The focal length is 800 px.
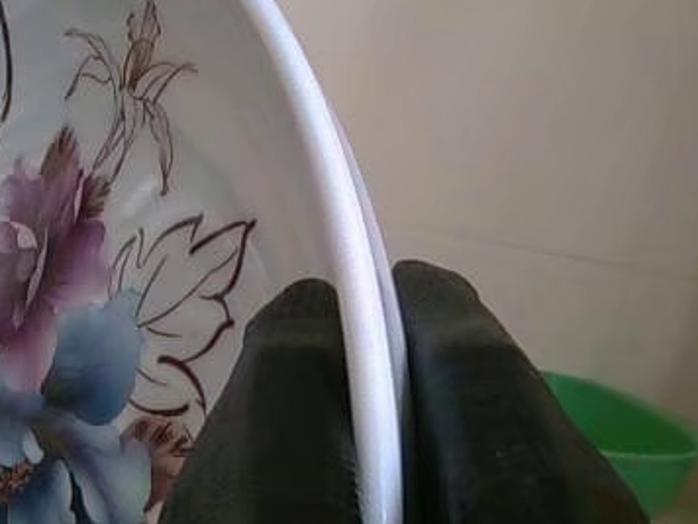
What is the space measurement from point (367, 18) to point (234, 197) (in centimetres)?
34.3

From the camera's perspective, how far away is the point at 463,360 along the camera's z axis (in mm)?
70

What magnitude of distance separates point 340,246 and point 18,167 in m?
0.115

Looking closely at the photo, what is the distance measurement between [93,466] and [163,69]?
6.7 centimetres

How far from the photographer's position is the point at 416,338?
74 millimetres

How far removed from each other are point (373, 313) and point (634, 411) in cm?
44.3

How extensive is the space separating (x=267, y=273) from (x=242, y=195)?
0.045 ft

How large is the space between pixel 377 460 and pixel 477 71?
1.368ft

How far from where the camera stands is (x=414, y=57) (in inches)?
17.66

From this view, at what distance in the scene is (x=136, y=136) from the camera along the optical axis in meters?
0.141

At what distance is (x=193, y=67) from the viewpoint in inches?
4.98

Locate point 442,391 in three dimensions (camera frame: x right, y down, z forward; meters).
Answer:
(0.008, 0.011, 0.068)

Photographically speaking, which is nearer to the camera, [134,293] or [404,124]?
[134,293]

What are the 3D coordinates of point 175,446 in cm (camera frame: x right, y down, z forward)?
(-2.6, 2.8, 12.0)

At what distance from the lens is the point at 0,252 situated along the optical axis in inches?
6.43

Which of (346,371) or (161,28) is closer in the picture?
(346,371)

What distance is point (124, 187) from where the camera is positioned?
0.142 metres

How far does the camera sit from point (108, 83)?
0.145 meters

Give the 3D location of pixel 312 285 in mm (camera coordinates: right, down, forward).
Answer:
(-4, 2, 81)

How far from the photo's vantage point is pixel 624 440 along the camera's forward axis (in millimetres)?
460

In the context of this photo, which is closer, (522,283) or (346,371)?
(346,371)

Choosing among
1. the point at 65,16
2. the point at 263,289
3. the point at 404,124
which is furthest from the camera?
the point at 404,124

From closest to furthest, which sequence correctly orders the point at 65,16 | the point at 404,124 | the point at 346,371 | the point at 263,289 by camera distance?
the point at 346,371 < the point at 263,289 < the point at 65,16 < the point at 404,124
